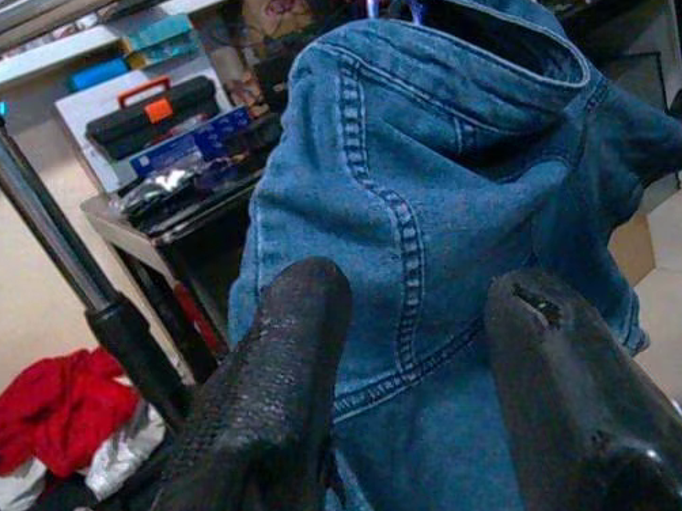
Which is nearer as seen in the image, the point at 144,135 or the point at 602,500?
the point at 602,500

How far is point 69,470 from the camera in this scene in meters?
1.139

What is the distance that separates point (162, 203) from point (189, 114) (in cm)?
35.9

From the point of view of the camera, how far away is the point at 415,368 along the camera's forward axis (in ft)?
0.885

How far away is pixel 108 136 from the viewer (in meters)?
1.132

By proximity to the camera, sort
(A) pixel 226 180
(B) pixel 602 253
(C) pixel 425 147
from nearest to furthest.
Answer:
(C) pixel 425 147
(B) pixel 602 253
(A) pixel 226 180

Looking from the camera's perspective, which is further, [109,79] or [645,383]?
[109,79]

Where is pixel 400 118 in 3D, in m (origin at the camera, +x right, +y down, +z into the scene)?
(0.028, -0.065, 0.262)

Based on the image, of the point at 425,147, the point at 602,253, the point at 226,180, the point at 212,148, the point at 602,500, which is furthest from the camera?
the point at 212,148

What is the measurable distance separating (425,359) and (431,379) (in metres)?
0.014

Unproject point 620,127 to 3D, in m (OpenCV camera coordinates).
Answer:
(0.166, -0.076, 0.319)

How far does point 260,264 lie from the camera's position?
23.6cm

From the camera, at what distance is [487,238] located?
25.6 cm

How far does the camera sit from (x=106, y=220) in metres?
0.993

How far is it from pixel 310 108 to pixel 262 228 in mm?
62

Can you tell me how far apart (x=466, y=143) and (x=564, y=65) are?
0.076 m

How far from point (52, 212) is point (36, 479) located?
1.016 meters

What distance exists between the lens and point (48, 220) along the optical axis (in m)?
0.376

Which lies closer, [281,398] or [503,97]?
[281,398]

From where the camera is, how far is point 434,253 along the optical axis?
24.4 cm

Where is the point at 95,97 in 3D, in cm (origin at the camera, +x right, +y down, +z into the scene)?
(-50.8, -32.9, 117.9)

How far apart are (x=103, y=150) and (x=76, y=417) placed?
0.548 metres

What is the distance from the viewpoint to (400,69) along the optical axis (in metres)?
0.263
